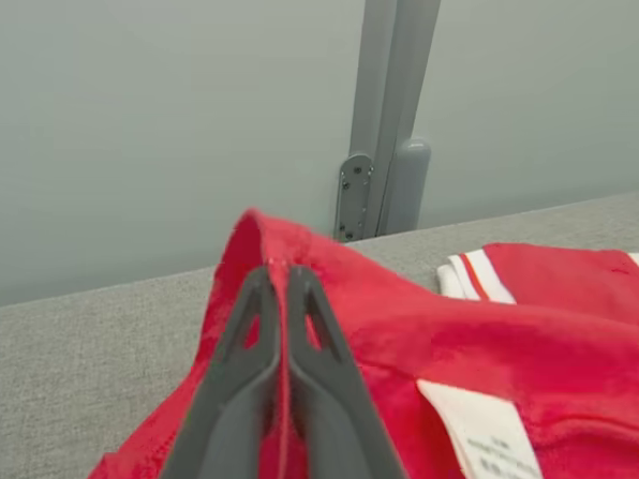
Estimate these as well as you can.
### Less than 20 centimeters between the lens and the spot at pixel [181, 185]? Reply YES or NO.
NO

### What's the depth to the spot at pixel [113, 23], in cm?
39.2 centimeters

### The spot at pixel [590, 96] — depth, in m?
0.603 meters

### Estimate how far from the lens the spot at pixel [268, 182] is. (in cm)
54.1 centimeters

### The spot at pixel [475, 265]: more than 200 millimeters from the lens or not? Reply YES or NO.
YES

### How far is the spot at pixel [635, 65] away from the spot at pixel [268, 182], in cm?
41.0 centimeters

